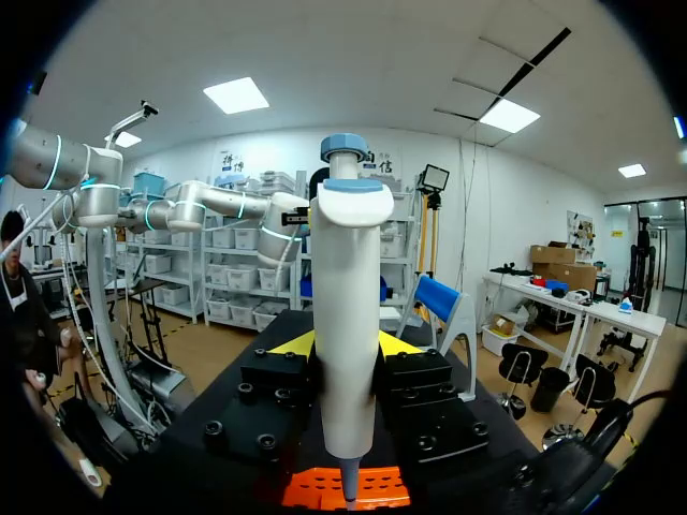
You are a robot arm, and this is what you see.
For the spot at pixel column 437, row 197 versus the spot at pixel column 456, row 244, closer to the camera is the spot at pixel column 437, row 197.
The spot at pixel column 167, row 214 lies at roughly 2.1 feet from the camera.
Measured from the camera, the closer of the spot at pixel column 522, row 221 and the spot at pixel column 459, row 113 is the spot at pixel column 459, row 113.
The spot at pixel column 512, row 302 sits 8.6 feet from the camera.
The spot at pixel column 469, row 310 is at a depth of 1.3 feet.
